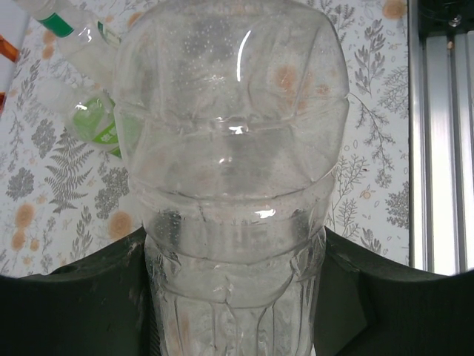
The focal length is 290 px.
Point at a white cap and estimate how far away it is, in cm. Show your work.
Position in the image: (56, 96)
Endpoints: (49, 109), (65, 84)
Size in pixels = sqrt((65 - 49)**2 + (109 - 84)**2) = 30 px
True size ~ 3.2 cm
Distance from the camera = focal length * true size / size in pixels = 290 * 3.2 / 30 = 30.9 cm
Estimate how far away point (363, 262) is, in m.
0.08
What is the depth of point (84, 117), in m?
0.34
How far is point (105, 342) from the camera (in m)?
0.07
